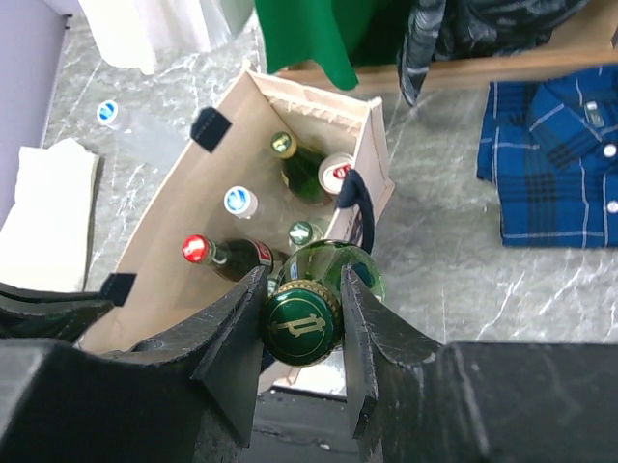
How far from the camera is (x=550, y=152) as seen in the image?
50.1cm

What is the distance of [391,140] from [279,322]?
21.45 inches

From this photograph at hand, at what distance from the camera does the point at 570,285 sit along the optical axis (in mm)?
496

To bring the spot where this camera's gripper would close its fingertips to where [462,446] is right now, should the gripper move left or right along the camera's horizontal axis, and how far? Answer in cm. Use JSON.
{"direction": "right", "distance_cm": 1.6}

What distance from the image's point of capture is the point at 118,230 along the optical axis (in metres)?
0.689

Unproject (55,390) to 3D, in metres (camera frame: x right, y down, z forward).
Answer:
(-0.022, 0.014, 0.032)

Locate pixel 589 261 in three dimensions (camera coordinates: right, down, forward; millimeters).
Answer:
(361, 43, 496)

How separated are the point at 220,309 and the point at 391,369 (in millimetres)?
74

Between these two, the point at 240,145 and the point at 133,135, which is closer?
the point at 240,145

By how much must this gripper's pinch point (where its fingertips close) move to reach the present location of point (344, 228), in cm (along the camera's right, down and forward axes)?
(3.1, -1.9, 20.6)

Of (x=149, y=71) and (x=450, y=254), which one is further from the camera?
(x=450, y=254)

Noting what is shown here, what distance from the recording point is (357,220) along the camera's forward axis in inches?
14.89

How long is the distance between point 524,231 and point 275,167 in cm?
34.2

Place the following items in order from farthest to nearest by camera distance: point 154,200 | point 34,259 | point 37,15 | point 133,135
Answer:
point 37,15 > point 34,259 > point 133,135 > point 154,200

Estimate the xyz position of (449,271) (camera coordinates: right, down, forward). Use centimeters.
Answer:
(18.9, 6.0, 53.7)

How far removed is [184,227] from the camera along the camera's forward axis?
416mm

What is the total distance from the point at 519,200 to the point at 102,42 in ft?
1.731

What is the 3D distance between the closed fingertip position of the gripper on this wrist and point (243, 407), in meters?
0.096

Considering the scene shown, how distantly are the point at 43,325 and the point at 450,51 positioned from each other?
1.849 feet

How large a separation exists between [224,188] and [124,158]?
0.389 meters

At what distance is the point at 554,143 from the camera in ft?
1.636

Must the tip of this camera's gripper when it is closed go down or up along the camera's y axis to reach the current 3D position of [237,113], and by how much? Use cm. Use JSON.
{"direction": "up", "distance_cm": 13.9}

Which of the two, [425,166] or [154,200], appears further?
[425,166]

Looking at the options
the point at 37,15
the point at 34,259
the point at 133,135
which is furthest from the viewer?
the point at 37,15

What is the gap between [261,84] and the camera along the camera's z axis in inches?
15.13

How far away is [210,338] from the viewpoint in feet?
0.259

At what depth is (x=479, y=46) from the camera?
1.623 feet
